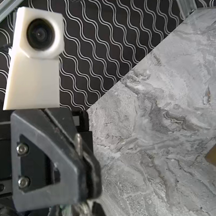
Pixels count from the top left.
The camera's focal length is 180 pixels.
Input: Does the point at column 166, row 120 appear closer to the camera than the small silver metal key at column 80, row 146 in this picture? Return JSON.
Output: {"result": false}
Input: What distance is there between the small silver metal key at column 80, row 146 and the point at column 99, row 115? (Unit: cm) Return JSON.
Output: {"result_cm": 50.7}
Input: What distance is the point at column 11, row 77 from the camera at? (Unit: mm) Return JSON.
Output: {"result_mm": 136}
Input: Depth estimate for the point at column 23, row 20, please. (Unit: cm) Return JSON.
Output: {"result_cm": 12.0}
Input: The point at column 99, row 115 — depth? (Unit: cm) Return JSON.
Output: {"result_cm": 59.2}
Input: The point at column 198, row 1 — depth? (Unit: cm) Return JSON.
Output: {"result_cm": 73.4}
